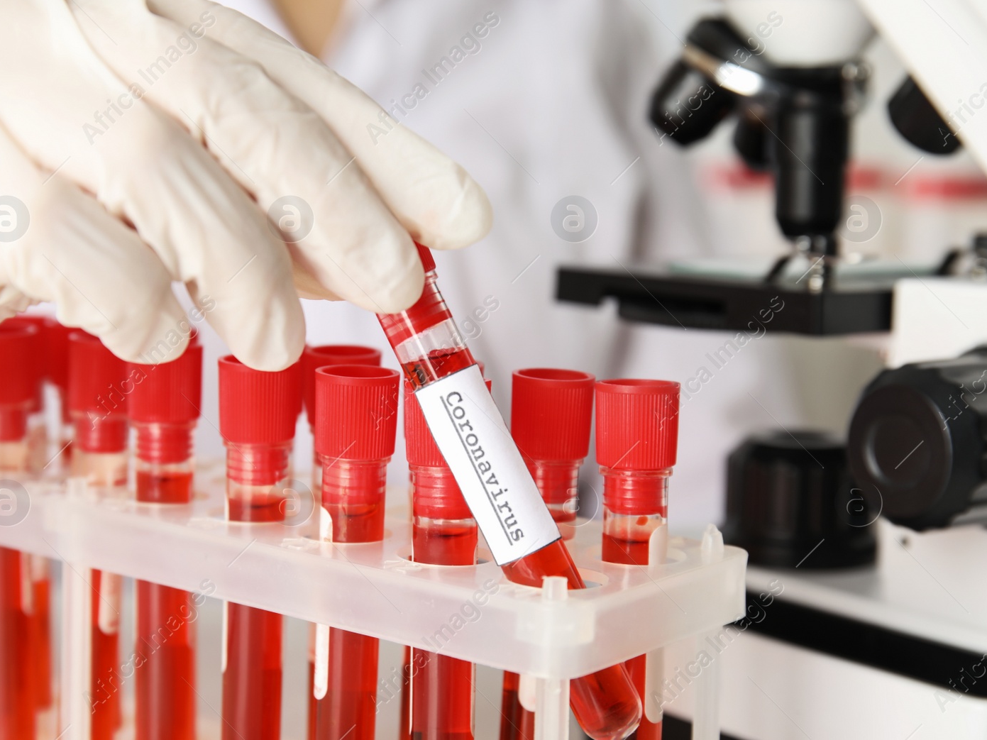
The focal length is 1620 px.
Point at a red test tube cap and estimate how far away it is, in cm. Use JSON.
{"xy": [97, 394], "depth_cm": 35.9}
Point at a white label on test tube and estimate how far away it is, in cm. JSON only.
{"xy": [487, 465], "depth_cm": 29.8}
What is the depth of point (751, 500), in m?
0.385
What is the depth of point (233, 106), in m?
0.305
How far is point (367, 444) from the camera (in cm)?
31.4
